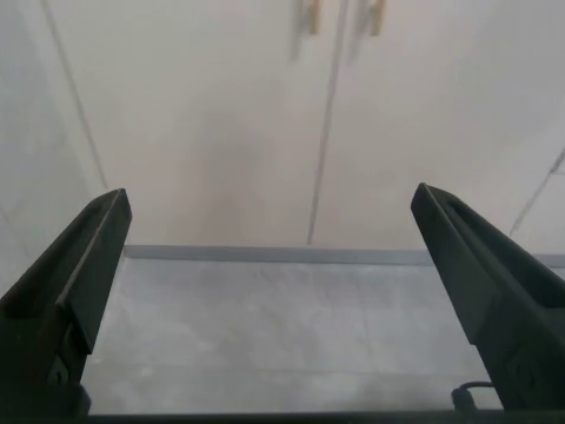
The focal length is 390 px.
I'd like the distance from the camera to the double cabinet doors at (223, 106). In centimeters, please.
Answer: 61.3 cm.
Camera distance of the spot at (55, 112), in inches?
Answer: 23.2 in.
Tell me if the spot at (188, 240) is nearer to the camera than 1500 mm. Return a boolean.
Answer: True
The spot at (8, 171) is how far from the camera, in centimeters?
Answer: 48.4 cm.
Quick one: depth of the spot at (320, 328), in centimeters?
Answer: 84.2 cm.
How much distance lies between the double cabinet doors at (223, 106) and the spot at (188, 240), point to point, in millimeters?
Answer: 331 mm.
